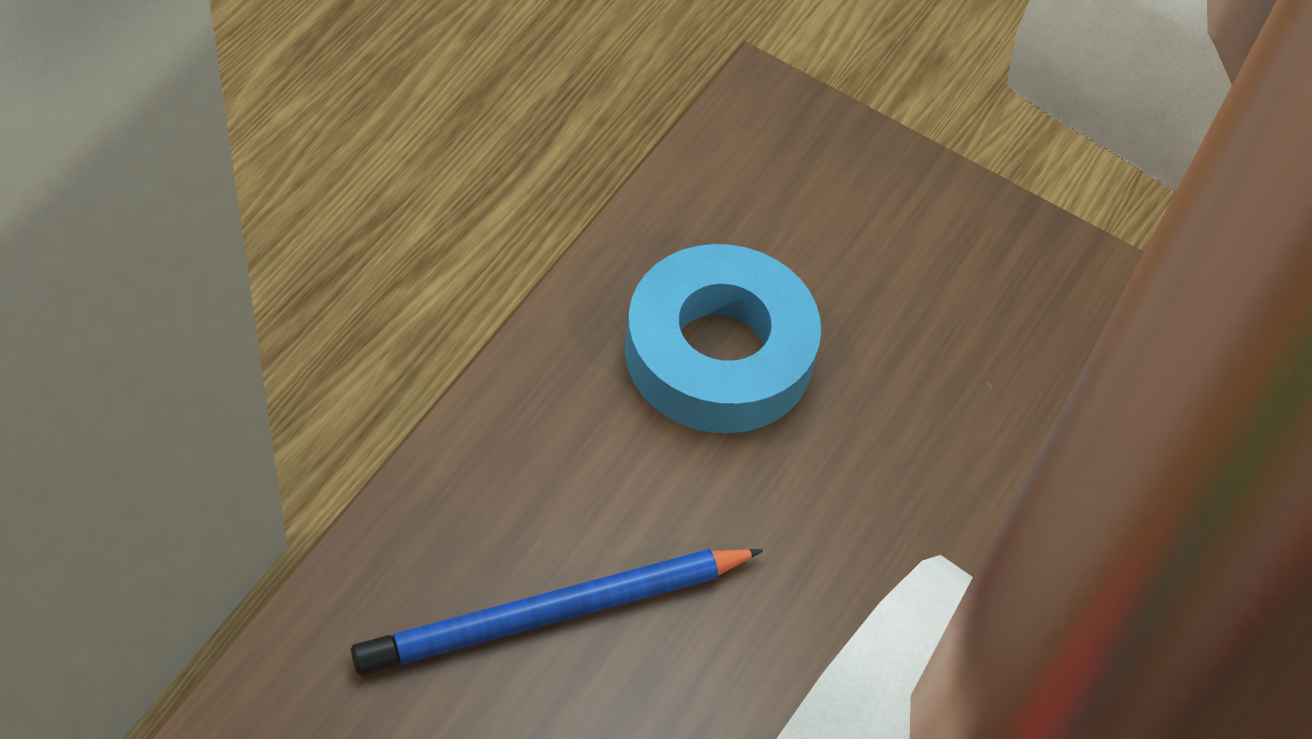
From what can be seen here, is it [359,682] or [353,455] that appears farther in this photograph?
[353,455]

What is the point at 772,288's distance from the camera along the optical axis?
2.360 ft

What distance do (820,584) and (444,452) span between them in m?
0.133

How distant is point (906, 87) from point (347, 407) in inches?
22.57

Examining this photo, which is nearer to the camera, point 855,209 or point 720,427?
point 720,427

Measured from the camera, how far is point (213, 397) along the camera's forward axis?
4.155 feet

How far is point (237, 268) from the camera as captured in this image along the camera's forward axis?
1.207 meters

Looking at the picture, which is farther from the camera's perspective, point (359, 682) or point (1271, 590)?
point (359, 682)

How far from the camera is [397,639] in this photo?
645 millimetres

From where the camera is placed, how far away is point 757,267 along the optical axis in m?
0.724

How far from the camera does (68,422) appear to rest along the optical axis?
3.684 ft

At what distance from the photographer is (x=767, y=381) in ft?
2.290

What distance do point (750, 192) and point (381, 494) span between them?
184mm

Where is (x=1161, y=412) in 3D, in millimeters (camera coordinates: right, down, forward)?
(83, 7, 342)

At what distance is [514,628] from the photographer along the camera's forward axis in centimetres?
65.3

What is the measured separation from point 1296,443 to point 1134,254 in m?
0.452

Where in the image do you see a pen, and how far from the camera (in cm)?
[544,609], 65.5 cm

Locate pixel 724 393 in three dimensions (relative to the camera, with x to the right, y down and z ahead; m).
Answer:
(0.023, 0.008, 0.694)
